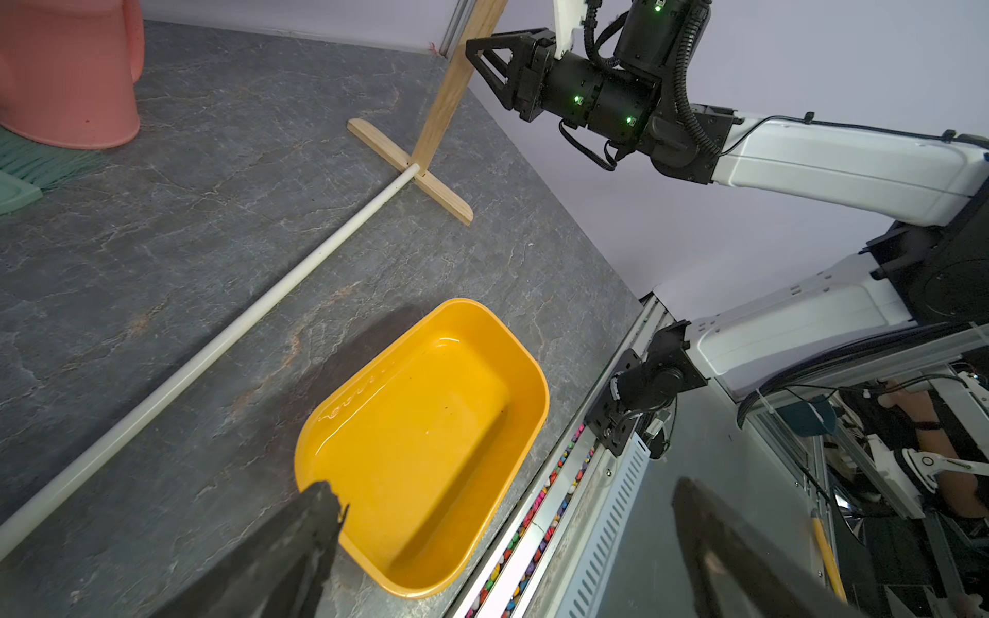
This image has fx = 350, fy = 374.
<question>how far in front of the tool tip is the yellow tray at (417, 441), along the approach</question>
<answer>Still 197 mm.</answer>
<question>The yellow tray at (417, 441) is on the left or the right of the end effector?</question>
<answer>left</answer>
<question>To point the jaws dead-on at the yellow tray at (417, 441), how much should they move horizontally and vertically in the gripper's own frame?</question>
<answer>Move 83 mm left and 191 mm down.</answer>
